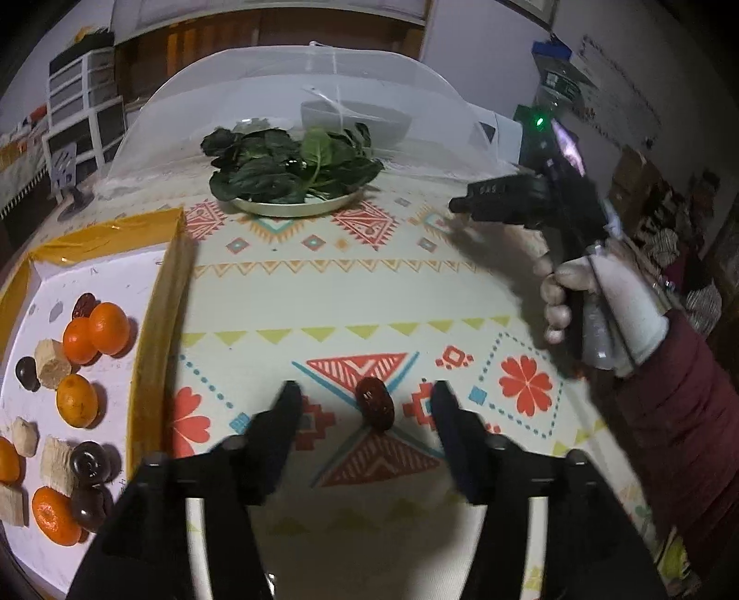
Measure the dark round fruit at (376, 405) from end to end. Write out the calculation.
True size ≈ 3.2 cm
Endpoints: (364, 378), (387, 430)
Size in pixels = √((387 − 364)² + (430 − 378)²) = 57 px
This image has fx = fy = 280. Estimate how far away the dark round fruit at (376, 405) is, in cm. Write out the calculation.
Distance = focal length × true size ÷ size in pixels = 280 × 3.2 ÷ 57 = 15.7 cm
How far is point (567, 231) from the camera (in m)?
0.171
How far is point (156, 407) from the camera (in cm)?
11.5
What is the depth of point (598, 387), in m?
0.194
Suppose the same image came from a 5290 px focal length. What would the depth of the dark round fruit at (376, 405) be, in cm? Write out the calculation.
Distance = focal length × true size ÷ size in pixels = 5290 × 3.2 ÷ 57 = 297.0 cm
